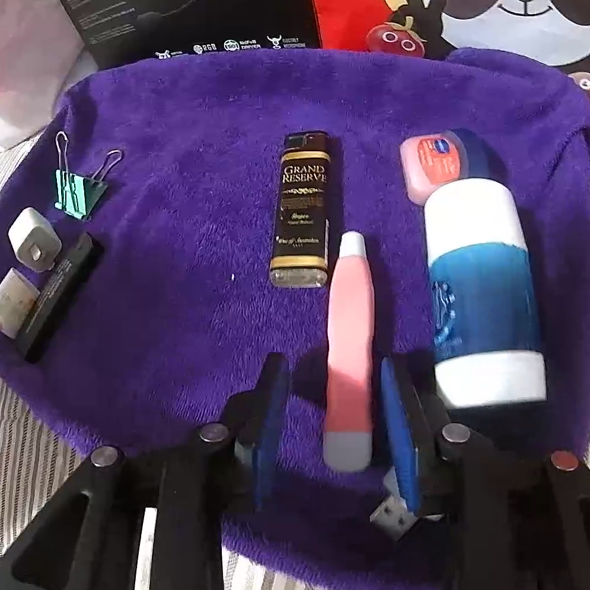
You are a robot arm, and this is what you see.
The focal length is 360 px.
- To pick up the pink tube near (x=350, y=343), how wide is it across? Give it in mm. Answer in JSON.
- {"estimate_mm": 16}
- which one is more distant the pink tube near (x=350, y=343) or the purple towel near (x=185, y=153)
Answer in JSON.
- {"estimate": "purple towel"}
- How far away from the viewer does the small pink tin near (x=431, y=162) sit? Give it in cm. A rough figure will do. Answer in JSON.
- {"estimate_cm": 14}
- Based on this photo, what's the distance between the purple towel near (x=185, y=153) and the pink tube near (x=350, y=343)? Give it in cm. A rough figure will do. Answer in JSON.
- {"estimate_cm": 15}
